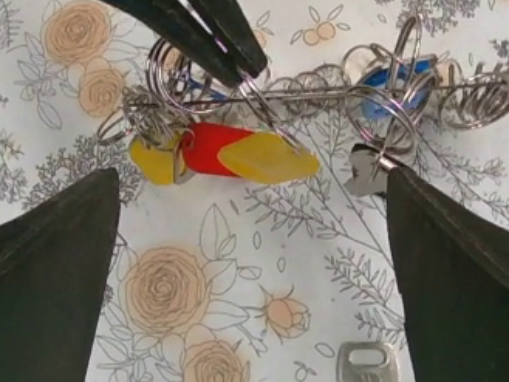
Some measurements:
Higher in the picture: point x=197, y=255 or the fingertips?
the fingertips

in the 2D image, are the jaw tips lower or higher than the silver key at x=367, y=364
higher

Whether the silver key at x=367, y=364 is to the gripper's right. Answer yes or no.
yes

